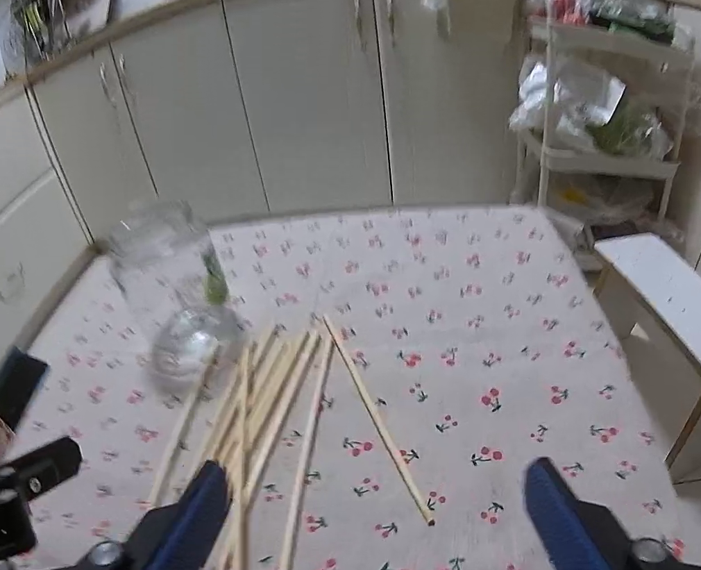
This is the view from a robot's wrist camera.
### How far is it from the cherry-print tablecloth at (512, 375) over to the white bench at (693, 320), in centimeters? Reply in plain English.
The distance from the cherry-print tablecloth at (512, 375) to the white bench at (693, 320) is 46.3 centimeters.

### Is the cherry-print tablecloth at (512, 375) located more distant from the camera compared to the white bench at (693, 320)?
nope

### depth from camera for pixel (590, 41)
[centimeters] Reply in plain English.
Pixel (590, 41) is at a depth of 62.9 centimeters.

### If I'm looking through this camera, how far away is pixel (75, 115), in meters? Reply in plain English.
Along the camera's viewing axis, pixel (75, 115) is 1.104 meters out.

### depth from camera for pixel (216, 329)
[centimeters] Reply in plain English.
From where the picture was taken, pixel (216, 329) is about 34.1 centimeters away.

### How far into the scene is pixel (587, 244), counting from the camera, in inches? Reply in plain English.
Pixel (587, 244) sits 36.6 inches from the camera.

